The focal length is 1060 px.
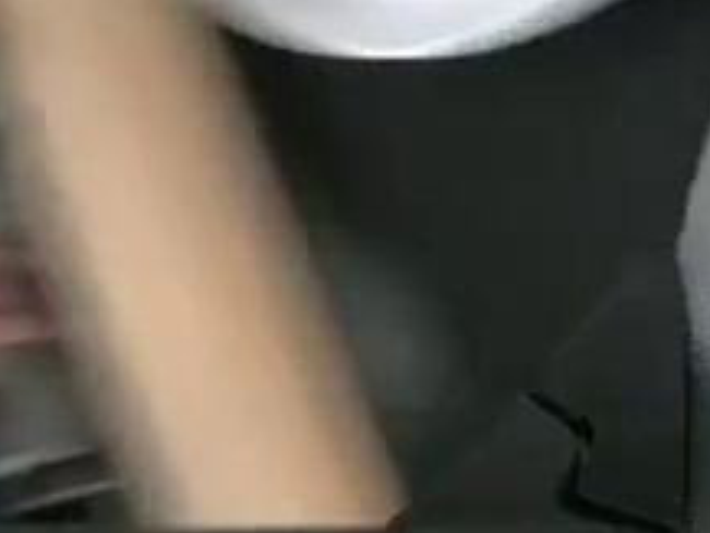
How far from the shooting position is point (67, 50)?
43.0 cm

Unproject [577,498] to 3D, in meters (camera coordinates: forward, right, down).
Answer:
(0.062, 0.013, 0.013)

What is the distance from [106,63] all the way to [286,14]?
121mm

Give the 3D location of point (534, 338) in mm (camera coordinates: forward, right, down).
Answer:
(283, 48, 19)

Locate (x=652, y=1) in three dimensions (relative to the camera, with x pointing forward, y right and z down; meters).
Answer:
(0.247, 0.072, -0.064)

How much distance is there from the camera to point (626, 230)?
259 mm

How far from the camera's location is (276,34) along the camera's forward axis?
12.32 inches

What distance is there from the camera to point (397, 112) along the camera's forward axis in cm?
31.1

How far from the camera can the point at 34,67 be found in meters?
0.45

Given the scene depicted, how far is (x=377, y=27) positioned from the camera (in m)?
0.29

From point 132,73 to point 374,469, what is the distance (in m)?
0.17

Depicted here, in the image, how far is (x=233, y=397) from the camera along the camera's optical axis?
0.38 m

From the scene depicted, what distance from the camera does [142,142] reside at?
0.40m

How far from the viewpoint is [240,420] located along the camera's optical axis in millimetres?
373
